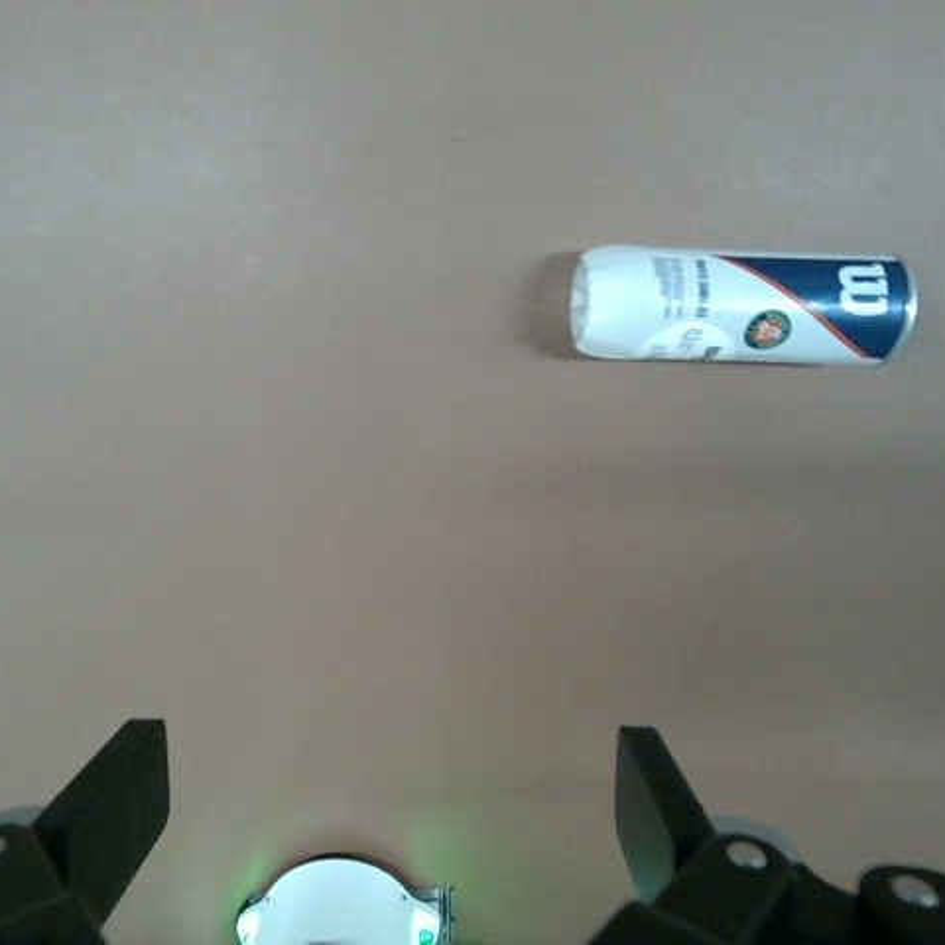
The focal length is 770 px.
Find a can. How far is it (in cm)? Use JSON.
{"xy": [646, 304], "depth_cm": 48.6}
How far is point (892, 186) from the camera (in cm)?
53.3
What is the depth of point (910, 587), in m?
0.627
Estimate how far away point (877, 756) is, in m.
0.675
